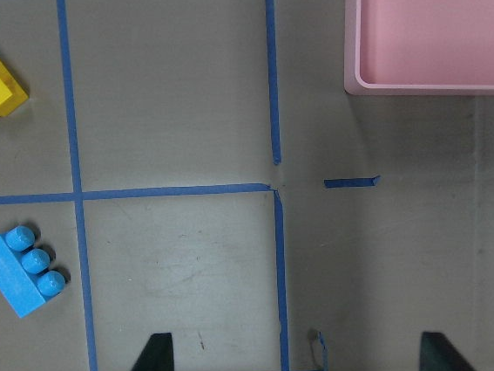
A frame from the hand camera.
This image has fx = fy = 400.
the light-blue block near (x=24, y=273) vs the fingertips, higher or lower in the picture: higher
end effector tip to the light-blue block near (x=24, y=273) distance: 16.6 inches
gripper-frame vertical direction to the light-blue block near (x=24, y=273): down
